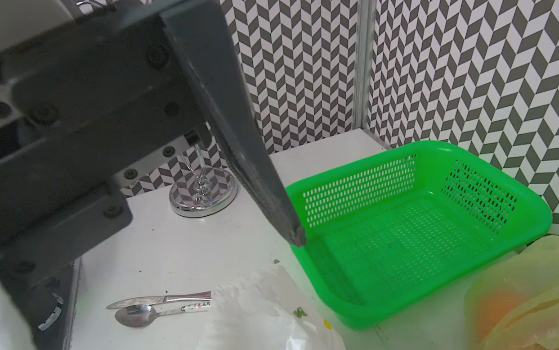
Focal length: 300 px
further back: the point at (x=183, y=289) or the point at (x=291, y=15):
The point at (x=291, y=15).
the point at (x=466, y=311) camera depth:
0.40 meters.
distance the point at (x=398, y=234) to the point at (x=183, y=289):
0.39 meters.
